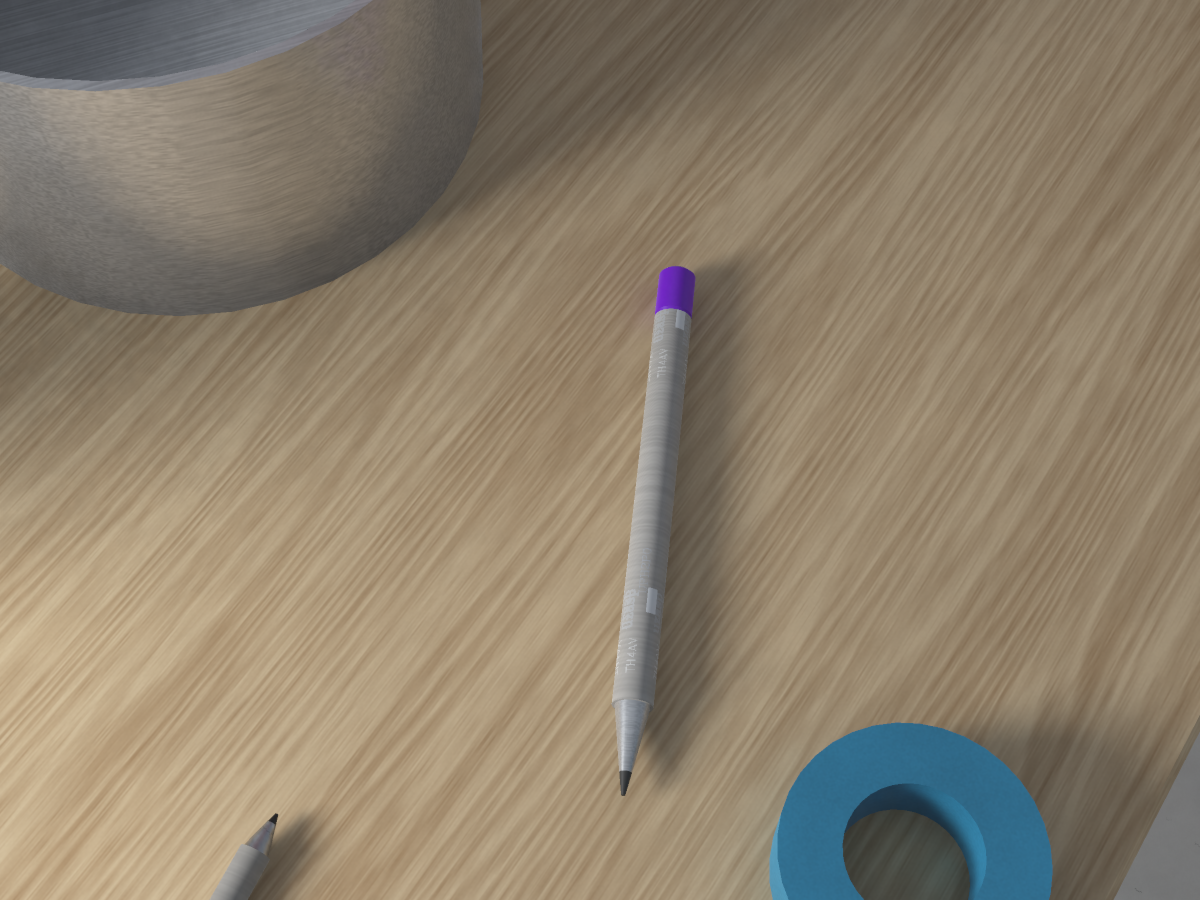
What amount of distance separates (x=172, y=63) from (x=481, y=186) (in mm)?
102

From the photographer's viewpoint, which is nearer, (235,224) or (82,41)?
(235,224)

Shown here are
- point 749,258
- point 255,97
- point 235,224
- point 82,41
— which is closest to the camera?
point 255,97

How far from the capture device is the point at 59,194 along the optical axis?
0.433m

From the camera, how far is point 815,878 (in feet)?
1.261

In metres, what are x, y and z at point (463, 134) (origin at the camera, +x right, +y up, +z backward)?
(-0.039, 0.090, -0.497)

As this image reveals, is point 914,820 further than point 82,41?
No

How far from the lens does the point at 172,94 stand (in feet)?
1.309

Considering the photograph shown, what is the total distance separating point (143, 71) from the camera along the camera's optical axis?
0.517 metres

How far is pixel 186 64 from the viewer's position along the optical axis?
1.700 ft

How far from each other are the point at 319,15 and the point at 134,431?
14.9 centimetres

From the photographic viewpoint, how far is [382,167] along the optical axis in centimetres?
46.1

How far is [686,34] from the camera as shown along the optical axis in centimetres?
53.1

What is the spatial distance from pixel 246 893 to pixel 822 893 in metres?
0.130

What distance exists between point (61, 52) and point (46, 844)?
9.51 inches

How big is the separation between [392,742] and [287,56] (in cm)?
16.4

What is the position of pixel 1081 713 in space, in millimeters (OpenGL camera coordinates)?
(117, -64, -424)

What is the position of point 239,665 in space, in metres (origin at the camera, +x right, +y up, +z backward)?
(-0.089, -0.053, -0.428)

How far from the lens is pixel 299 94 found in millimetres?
416

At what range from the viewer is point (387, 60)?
430 mm

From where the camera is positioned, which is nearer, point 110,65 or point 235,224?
point 235,224

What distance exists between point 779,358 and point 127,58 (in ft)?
0.707

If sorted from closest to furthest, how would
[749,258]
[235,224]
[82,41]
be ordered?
[235,224] → [749,258] → [82,41]
